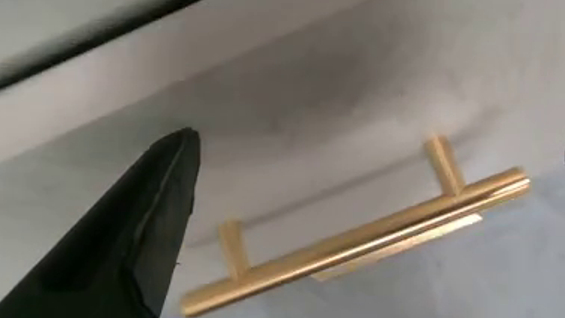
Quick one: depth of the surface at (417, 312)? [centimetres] about 60.4 cm
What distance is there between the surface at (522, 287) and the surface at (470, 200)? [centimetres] about 46.1 cm
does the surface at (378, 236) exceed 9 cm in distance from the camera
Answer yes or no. yes
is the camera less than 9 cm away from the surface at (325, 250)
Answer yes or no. no
